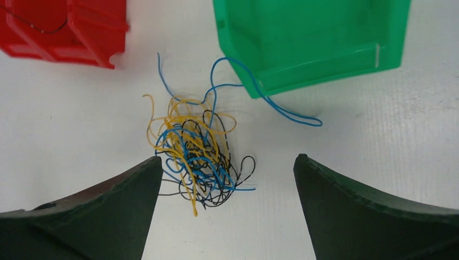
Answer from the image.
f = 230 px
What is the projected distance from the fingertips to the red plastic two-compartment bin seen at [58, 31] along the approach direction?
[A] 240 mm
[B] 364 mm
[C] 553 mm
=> [A] 240 mm
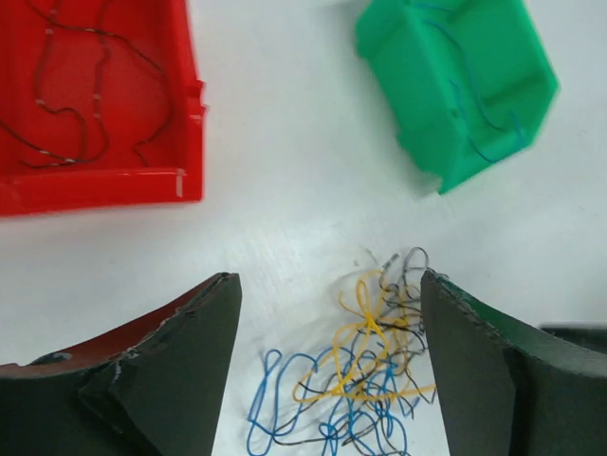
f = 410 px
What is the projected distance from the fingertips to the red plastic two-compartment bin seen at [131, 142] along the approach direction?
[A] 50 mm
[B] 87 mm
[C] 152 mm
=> [C] 152 mm
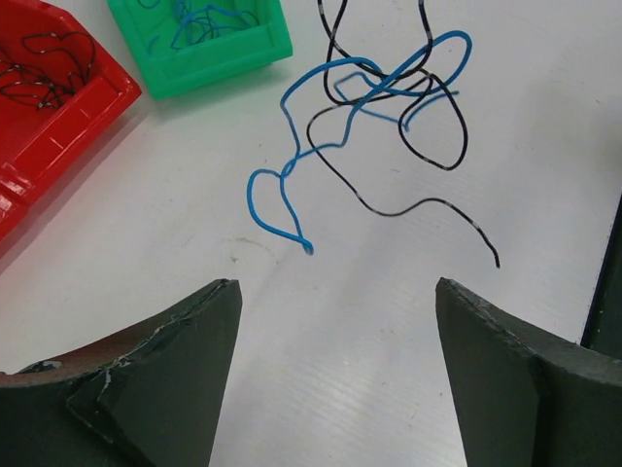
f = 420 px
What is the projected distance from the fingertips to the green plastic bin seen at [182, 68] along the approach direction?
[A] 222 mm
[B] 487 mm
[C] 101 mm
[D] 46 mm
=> [A] 222 mm
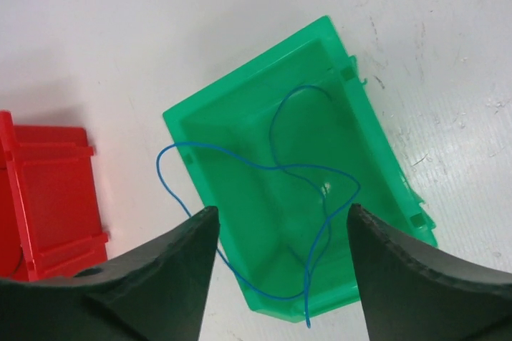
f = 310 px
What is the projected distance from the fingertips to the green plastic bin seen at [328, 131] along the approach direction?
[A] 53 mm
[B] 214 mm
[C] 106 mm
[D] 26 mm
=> [C] 106 mm
